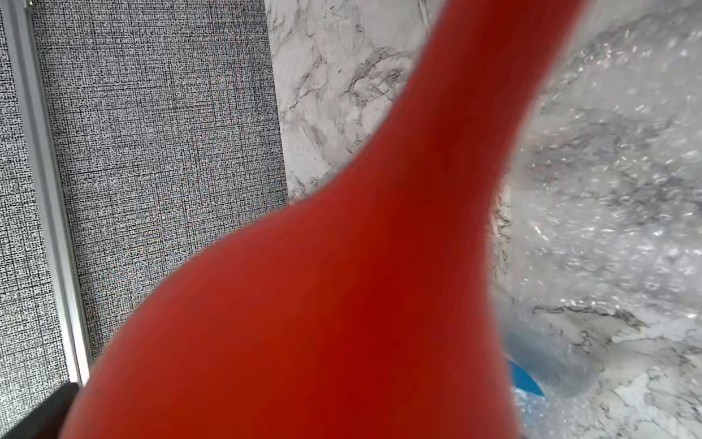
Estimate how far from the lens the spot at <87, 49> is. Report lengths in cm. 52 centimetres
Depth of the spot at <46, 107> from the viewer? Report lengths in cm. 49 centimetres
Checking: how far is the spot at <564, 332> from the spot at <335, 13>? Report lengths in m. 0.39 metres
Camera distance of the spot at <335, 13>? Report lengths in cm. 47 centimetres
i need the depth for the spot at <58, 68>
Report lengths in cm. 50 centimetres
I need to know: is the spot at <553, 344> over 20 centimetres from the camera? yes
